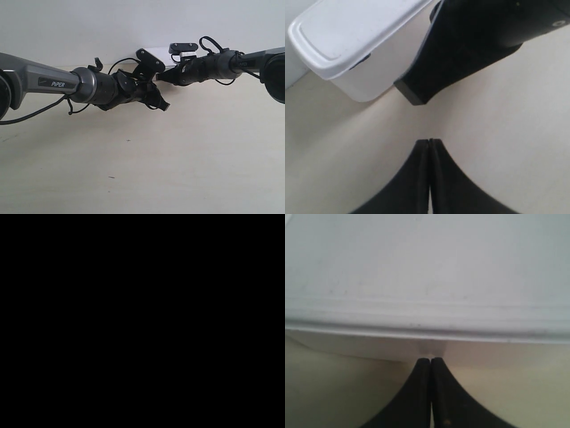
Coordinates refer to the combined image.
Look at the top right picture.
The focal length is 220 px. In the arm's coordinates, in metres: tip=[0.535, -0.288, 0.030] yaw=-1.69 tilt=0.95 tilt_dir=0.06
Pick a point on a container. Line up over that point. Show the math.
Container: at (352, 27)
Going straight down, the gripper lands at: (447, 178)
Offset right in the image: about -0.074 m
Offset up in the image: about 0.128 m
Image right, in the arm's axes = (cos(yaw), sin(yaw)) = (cos(-1.69), sin(-1.69)) = (-0.119, -0.993)
Image up, in the arm's axes = (-sin(yaw), cos(yaw)) = (0.993, -0.119)
Move = offset right * image right + offset up * image up = -0.074 * (-0.119, -0.993) + 0.128 * (0.993, -0.119) = (0.136, 0.058) m
Target = tip + move = (0.535, -0.288) + (0.136, 0.058) = (0.671, -0.230) m
Distance to move = sqrt(0.136^2 + 0.058^2) = 0.148 m
Lined up already (within 0.02 m)? 0.148 >= 0.02, so no
